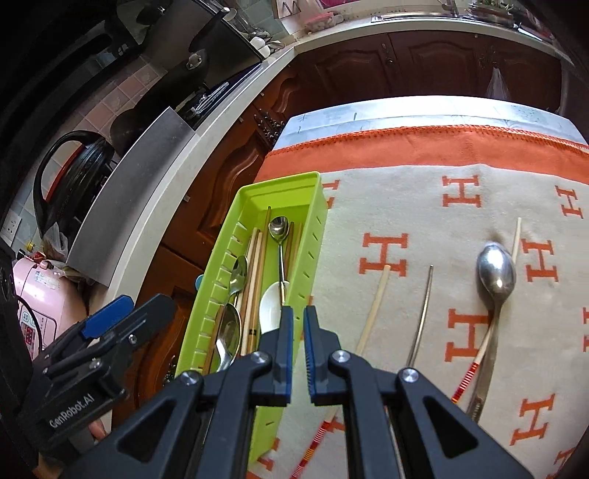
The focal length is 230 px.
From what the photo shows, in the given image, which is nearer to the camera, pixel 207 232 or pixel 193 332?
pixel 193 332

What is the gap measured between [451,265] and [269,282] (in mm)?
188

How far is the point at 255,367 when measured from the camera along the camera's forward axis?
0.074 meters

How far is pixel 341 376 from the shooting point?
7.3 cm

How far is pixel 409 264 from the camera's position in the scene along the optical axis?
0.613 feet

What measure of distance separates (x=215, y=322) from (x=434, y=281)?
22.4 centimetres

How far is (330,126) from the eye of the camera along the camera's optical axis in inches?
13.71

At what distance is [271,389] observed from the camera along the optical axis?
68mm

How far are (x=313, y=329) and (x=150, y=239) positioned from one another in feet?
0.998

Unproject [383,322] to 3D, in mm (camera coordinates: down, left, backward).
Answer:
(59, -75, -175)

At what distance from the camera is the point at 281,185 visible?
26.0 cm

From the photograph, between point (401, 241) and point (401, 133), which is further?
point (401, 133)

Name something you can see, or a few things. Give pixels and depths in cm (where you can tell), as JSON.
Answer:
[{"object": "pale wooden chopstick", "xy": [372, 310], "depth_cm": 18.4}, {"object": "metal spoon", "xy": [495, 280]}, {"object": "thin metal chopstick", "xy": [423, 313], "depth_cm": 16.1}, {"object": "H-patterned cloth", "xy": [405, 192], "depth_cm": 22.0}]

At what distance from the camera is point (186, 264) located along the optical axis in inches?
14.78

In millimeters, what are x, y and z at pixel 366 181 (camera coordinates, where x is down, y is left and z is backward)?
(-88, -85, -252)

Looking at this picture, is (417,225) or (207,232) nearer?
(417,225)

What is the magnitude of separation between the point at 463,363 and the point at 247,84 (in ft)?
2.078

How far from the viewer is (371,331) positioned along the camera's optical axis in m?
0.177
